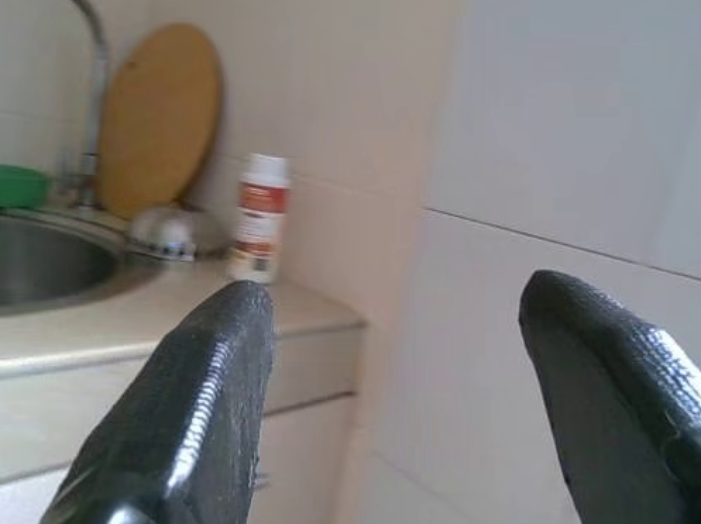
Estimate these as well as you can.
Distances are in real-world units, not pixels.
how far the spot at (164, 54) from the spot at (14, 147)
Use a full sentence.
From the spot at (164, 54) to the spot at (14, 147) it is 26.6 cm.
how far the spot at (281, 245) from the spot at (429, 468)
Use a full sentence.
From the spot at (281, 245) to the spot at (429, 468) it is 30.5 cm.
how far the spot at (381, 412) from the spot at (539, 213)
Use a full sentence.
From the spot at (381, 412) to the spot at (539, 213) it is 26.4 cm.
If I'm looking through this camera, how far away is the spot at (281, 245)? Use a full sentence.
Measured from the camera, the spot at (281, 245) is 69.3 cm away.
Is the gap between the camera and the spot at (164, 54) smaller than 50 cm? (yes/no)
No.
